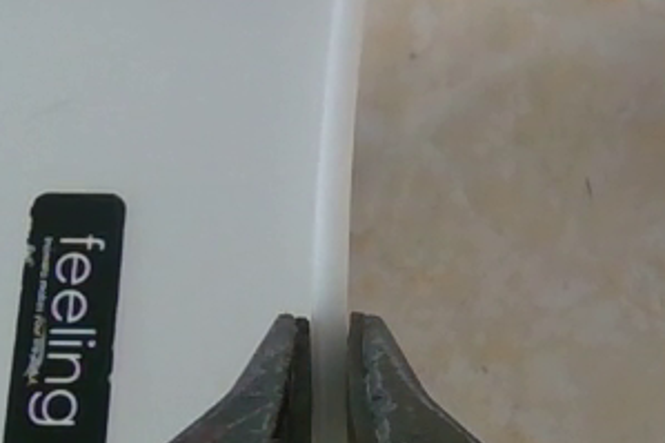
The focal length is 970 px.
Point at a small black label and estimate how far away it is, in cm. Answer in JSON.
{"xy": [56, 392], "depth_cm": 15.2}
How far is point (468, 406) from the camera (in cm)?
39.3
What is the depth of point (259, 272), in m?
0.16
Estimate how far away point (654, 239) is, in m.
0.35
